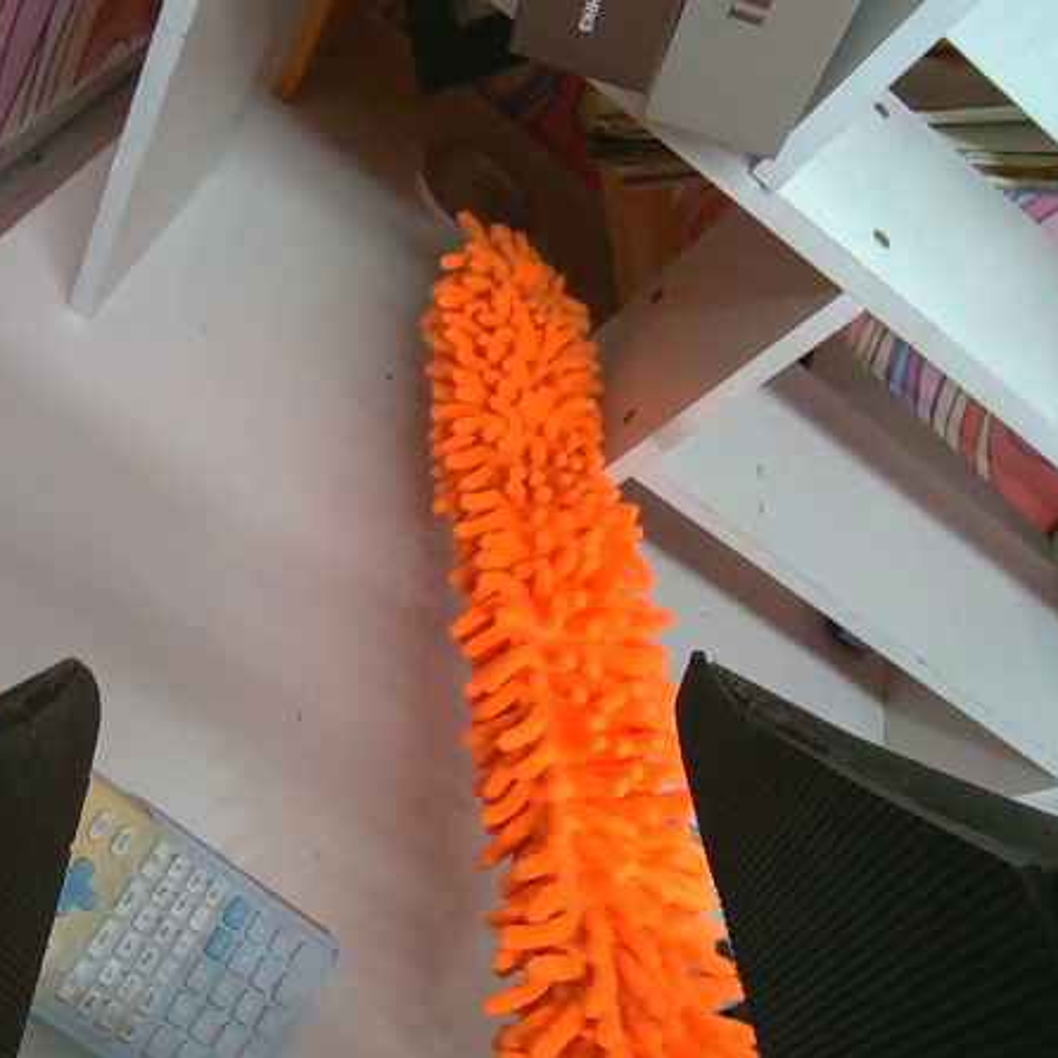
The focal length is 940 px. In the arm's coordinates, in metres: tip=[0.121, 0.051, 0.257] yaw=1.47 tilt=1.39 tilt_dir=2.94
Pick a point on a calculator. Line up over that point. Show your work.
Calculator: at (183, 973)
Spot straight below the gripper: (66, 900)
Offset right in the picture ≈ 0.043 m
Offset up in the picture ≈ -0.025 m
Picture right, in the arm's axes = (cos(yaw), sin(yaw)) = (cos(1.47), sin(1.47)) = (0.101, 0.995)
Picture up, in the arm's axes = (-sin(yaw), cos(yaw)) = (-0.995, 0.101)
Move = offset right × picture right + offset up × picture up = 0.043 × (0.101, 0.995) + (-0.025) × (-0.995, 0.101) = (0.029, 0.040) m
New position = tip + move = (0.121, 0.051) + (0.029, 0.040) = (0.150, 0.091) m
Distance to move = √(0.029² + 0.040²) = 0.049 m
Already lined up (within 0.02 m)? 0.049 ≥ 0.02, so no
